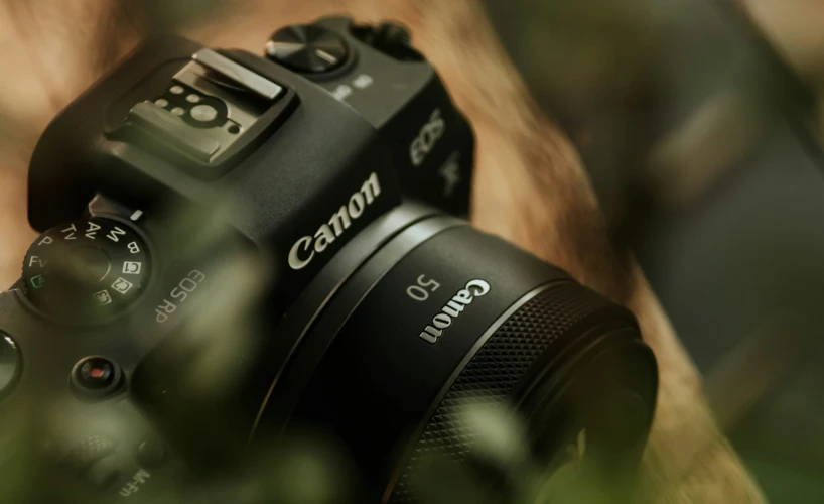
| object length the canon logo on camera near (334,225) | 2.2 cm |
